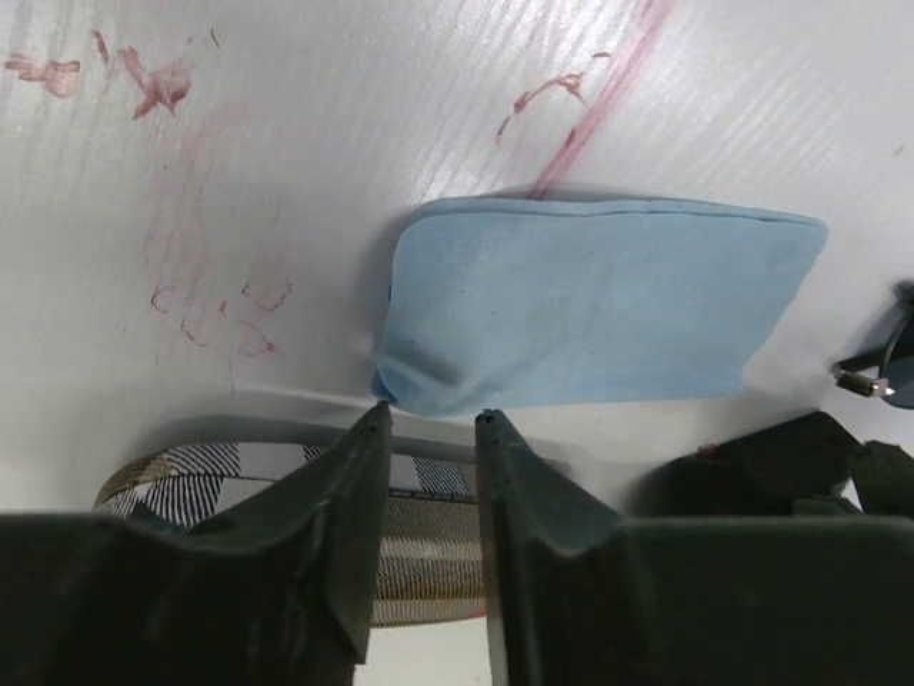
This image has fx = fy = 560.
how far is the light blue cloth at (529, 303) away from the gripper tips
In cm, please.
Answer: About 4.0 cm.
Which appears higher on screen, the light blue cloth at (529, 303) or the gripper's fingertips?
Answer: The light blue cloth at (529, 303).
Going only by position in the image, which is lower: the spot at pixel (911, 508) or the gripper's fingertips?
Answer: The spot at pixel (911, 508).
